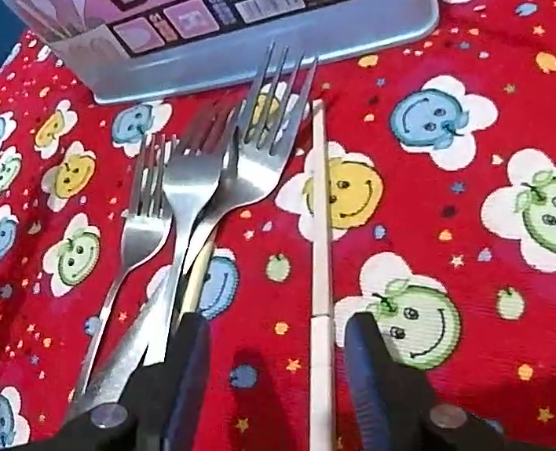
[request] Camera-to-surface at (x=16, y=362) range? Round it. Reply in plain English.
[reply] The surface at (x=16, y=362) appears at a camera distance of 19 centimetres.
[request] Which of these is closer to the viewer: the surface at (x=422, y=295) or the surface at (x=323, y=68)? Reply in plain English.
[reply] The nearer to the camera, of the surface at (x=422, y=295) and the surface at (x=323, y=68), is the surface at (x=422, y=295).
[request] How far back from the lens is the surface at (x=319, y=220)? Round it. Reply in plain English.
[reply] The range from the camera to the surface at (x=319, y=220) is 16 centimetres.
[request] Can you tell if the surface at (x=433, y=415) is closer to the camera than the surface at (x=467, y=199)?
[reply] yes
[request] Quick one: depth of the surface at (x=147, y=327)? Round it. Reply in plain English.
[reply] The surface at (x=147, y=327) lies at roughly 17 centimetres from the camera.
